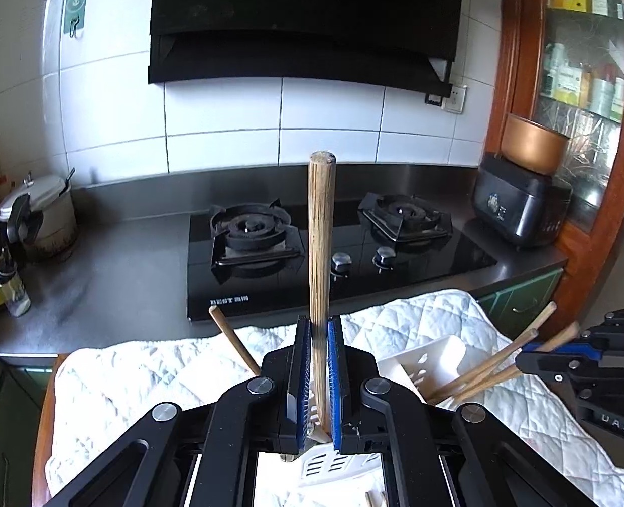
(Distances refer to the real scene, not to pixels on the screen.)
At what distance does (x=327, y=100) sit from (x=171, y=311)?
0.707 m

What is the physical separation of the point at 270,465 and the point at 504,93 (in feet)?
4.386

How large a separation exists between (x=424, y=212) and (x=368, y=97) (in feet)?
1.304

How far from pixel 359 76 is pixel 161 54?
53.3cm

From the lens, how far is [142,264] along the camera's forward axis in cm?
62.7

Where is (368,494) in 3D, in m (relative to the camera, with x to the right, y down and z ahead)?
(0.059, 0.263, 0.258)

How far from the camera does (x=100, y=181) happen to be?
2.430 feet

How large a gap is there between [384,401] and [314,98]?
0.890 metres

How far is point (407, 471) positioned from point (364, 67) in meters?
0.899

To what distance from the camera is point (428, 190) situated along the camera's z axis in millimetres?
1082

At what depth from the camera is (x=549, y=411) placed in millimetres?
319

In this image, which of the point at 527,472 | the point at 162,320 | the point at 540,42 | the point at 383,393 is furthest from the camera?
the point at 540,42

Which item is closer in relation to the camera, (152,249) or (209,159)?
(152,249)

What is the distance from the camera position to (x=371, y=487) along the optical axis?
267mm

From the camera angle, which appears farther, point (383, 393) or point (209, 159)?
point (209, 159)

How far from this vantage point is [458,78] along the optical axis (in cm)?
89.6

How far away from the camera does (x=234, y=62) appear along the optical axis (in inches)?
25.42

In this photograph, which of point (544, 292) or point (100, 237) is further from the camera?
point (544, 292)

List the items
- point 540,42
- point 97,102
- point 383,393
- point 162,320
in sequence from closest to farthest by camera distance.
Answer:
point 383,393 < point 162,320 < point 97,102 < point 540,42

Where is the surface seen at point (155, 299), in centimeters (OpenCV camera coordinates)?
(-30.1, 8.9, 53.8)

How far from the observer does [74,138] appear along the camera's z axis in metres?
0.644

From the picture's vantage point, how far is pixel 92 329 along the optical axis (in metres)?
0.450

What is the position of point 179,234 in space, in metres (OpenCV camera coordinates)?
(-0.341, -0.049, 0.749)
